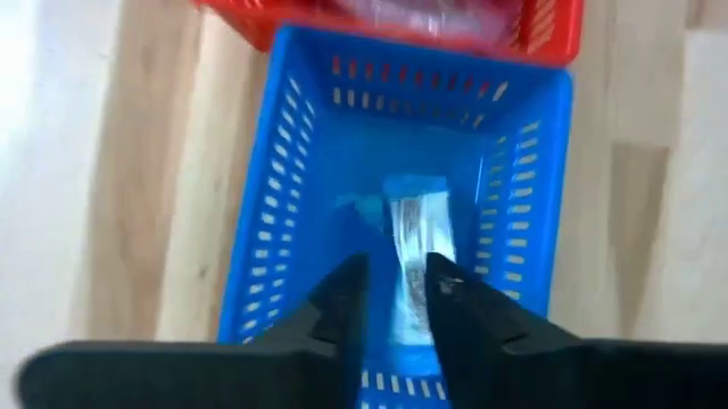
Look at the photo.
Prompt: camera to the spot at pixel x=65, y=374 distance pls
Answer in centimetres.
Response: 3.4 cm from the camera.

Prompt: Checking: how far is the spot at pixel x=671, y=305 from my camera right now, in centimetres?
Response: Estimated at 19.4 cm.

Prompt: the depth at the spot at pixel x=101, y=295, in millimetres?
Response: Close to 184 mm.

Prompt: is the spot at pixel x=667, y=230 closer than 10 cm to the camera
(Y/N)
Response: N

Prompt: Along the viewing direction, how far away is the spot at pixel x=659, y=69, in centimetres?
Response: Approximately 20.6 cm.

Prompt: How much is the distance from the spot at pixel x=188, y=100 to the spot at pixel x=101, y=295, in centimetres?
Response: They're about 10.9 cm apart.

